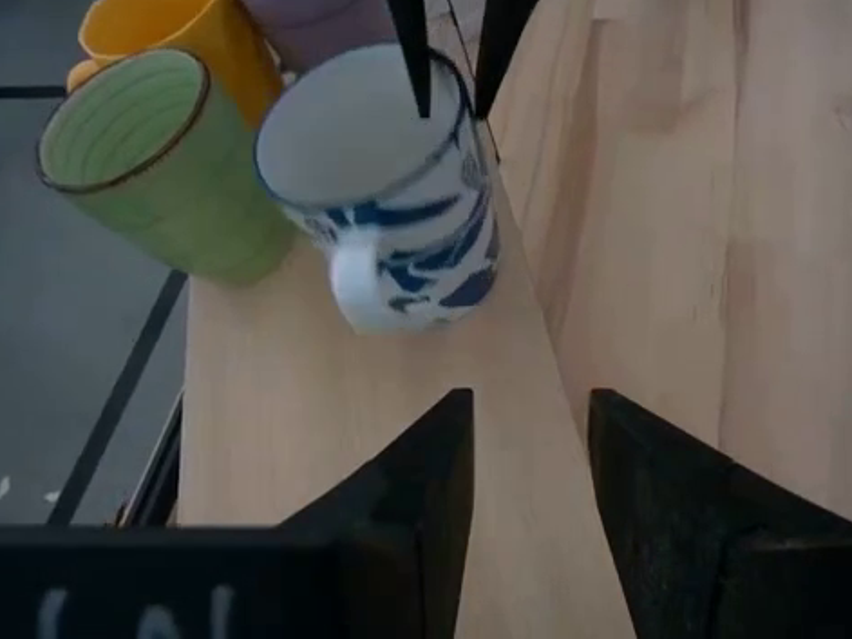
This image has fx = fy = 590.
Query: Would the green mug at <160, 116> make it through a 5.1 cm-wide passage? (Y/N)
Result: N
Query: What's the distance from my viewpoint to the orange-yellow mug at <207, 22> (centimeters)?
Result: 30.2 cm
